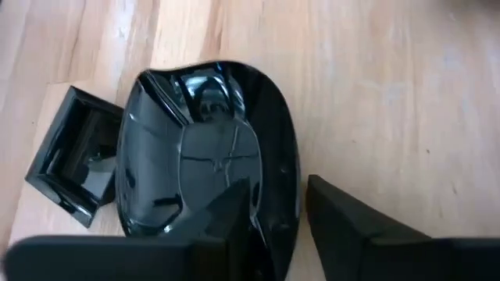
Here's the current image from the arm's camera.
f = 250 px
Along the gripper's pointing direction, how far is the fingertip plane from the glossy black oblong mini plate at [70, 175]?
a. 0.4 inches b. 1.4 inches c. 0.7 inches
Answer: b
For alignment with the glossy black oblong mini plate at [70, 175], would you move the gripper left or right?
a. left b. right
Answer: a
